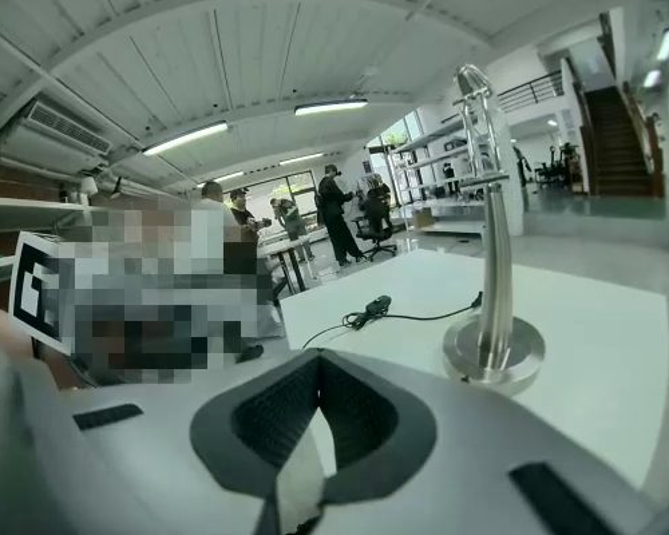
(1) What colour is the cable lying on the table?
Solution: The cable is black.
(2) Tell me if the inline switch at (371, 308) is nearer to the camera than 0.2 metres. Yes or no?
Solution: No
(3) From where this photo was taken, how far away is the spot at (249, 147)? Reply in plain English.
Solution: The camera depth at the spot at (249, 147) is 3.77 metres.
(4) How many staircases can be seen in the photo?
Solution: One staircase
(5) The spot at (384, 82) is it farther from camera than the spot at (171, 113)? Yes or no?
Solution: Yes
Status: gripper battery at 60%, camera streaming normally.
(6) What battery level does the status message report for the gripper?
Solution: The gripper battery is at 60%.
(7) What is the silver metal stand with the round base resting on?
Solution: On the white table
